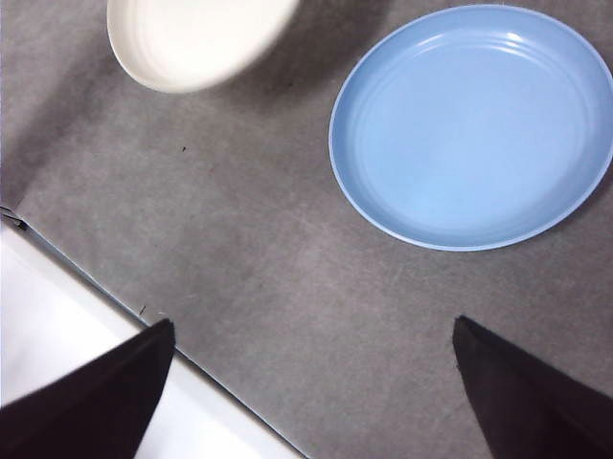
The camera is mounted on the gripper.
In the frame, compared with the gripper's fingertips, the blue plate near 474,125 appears higher.
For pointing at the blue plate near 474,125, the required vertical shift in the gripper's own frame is up.
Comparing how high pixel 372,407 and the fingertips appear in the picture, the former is lower.
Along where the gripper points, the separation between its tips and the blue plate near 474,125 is 0.240 m.
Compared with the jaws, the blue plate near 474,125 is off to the right.
